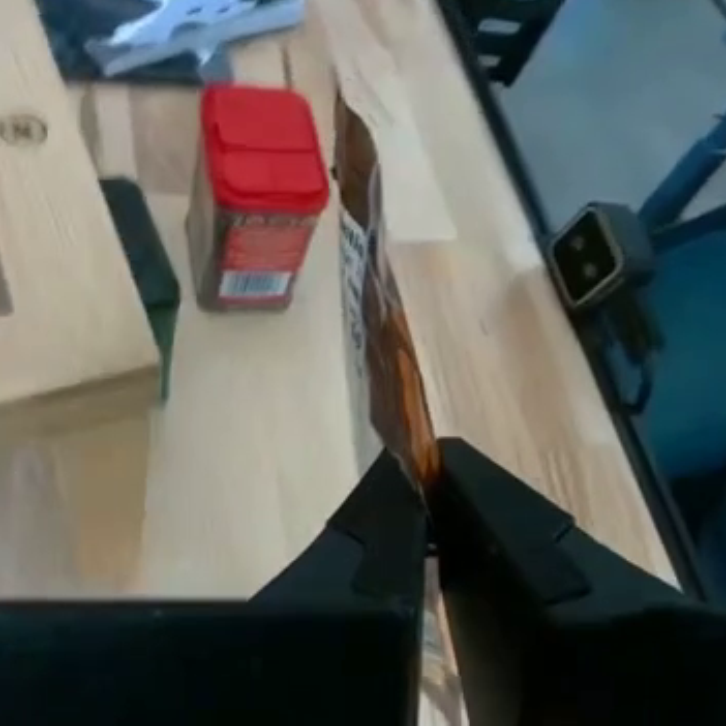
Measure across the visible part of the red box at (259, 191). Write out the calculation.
Actual size ≈ 10.0 cm
Edge pixels: (248, 308), (270, 90)
Size in the image = √((270 − 248)² + (308 − 90)²) = 219 px
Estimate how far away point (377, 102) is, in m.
0.46
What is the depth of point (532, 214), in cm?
44.6
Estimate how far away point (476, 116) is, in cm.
48.3
